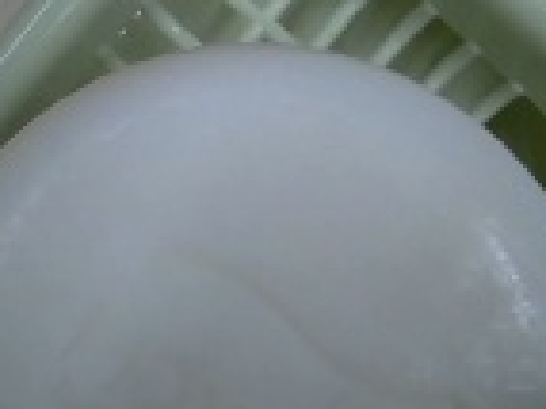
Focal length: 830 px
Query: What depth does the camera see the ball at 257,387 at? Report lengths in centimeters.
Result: 6.9 centimetres
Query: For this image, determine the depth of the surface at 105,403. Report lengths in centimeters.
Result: 6.8 centimetres
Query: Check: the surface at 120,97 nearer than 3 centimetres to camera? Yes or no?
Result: no
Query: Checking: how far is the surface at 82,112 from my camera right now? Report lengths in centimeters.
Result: 7.3 centimetres
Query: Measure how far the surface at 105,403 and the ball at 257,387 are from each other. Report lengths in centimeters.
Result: 1.3 centimetres
